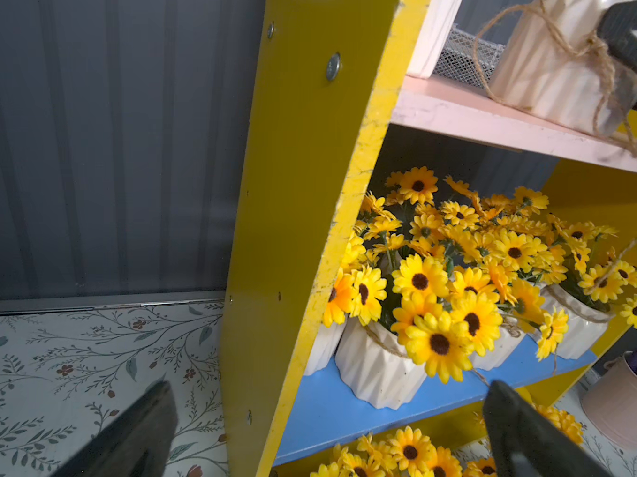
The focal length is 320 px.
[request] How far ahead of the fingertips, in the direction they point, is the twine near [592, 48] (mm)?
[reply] 140
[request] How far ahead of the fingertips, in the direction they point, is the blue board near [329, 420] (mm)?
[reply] 111
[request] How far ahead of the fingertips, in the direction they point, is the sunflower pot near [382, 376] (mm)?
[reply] 129
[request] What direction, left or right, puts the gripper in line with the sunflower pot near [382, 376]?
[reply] right
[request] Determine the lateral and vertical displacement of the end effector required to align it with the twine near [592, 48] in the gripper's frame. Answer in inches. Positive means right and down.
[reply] 6.0, -3.4
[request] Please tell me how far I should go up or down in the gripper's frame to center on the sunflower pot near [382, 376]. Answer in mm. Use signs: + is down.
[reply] 159
